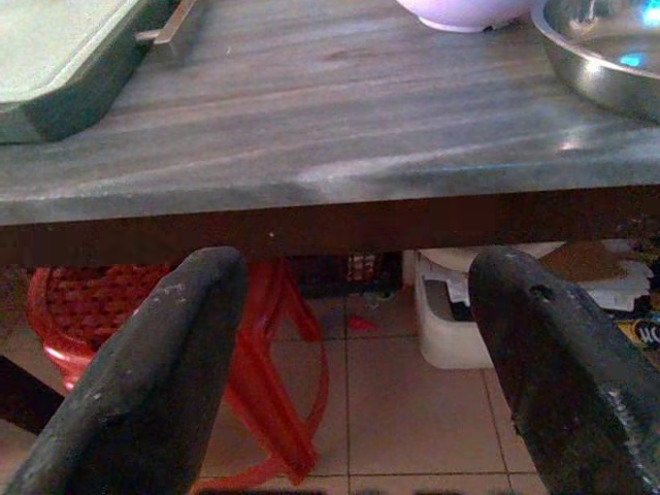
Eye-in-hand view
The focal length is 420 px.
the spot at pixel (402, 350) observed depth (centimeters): 86.2
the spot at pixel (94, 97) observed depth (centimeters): 22.9
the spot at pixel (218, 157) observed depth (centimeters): 20.0
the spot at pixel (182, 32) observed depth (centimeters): 27.7
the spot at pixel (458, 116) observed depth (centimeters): 20.4
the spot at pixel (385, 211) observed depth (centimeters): 19.6
